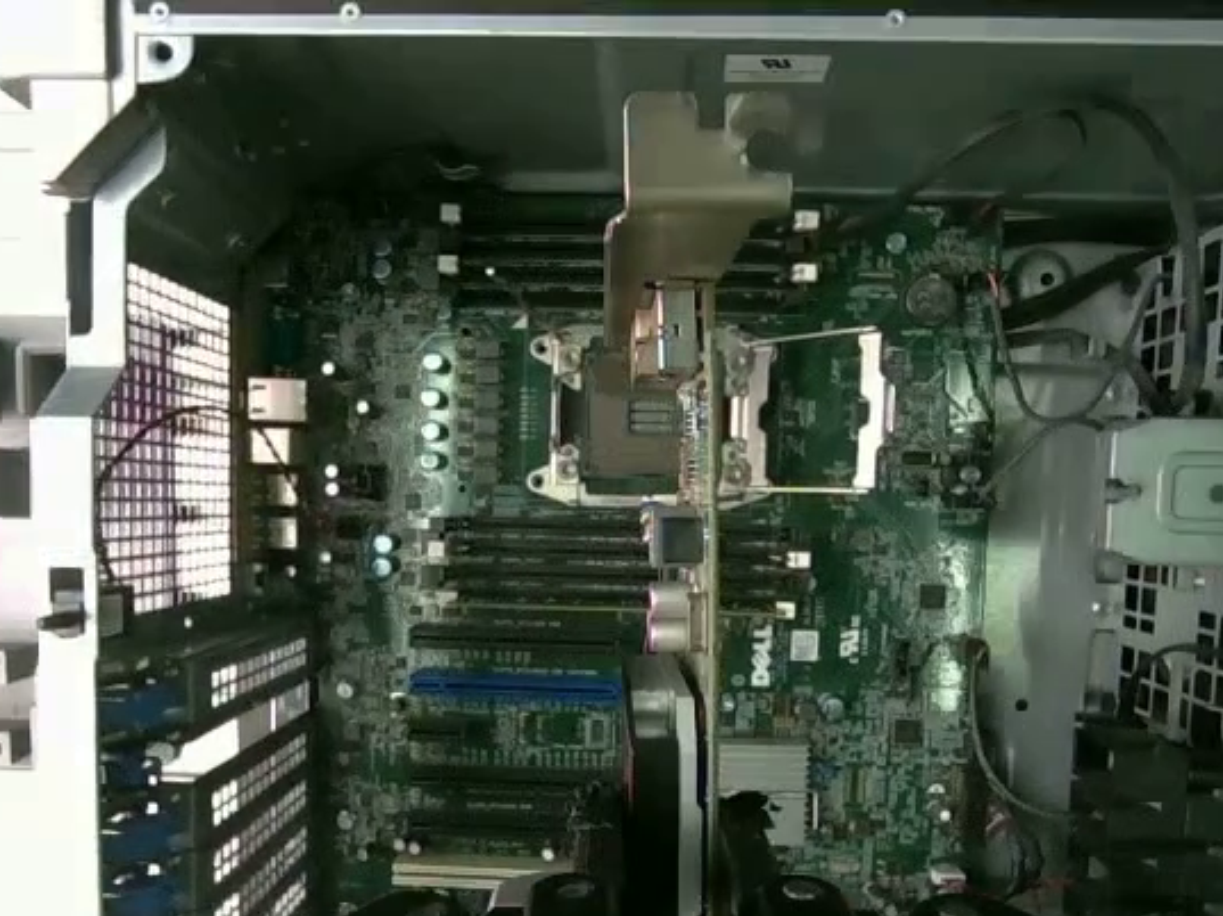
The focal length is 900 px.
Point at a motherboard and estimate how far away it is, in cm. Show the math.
Position in the image: (488, 461)
Edges: (305, 544), (983, 555)
Apparent span = √((983 − 305)² + (555 − 544)²) = 678 px
Physical span ≈ 29.1 cm
Depth = focal length × physical span / apparent span = 900 × 29.1 / 678 = 38.6 cm
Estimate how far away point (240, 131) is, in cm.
28.4
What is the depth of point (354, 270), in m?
0.380
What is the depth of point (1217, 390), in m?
0.320
